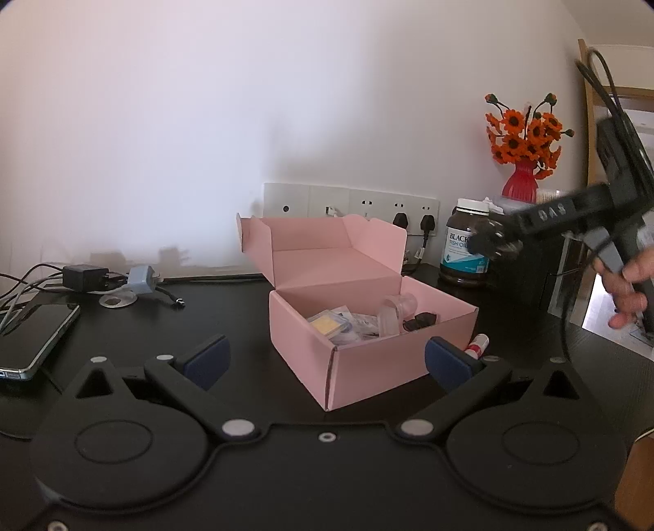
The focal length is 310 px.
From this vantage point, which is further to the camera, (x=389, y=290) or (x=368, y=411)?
(x=389, y=290)

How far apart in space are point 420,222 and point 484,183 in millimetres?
286

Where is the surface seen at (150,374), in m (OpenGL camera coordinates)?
(-0.052, -0.032, -0.075)

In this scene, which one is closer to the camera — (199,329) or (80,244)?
(199,329)

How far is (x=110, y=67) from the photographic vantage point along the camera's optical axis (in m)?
0.33

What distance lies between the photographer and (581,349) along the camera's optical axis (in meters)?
0.31

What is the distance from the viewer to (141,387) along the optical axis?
0.08 meters

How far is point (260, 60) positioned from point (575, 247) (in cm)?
70.2

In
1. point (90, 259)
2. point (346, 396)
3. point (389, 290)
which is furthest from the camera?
point (90, 259)

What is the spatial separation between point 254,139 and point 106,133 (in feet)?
0.85

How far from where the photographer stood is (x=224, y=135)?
1.500ft

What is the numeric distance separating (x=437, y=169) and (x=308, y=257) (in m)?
0.47

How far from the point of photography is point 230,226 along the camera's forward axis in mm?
503

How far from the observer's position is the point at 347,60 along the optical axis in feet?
1.67

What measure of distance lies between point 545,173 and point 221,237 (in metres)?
0.83

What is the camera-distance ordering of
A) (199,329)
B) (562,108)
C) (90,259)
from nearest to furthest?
(199,329) → (90,259) → (562,108)

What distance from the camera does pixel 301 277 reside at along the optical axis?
1.067 ft

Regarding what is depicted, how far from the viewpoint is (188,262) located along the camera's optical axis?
0.48m

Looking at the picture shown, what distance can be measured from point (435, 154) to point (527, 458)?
0.73m

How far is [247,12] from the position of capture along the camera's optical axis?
39.9 centimetres

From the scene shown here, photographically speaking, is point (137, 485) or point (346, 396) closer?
point (137, 485)

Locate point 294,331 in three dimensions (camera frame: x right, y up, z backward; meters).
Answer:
(-0.026, -0.053, -0.243)

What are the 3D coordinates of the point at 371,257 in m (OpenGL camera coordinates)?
(0.061, 0.013, -0.420)
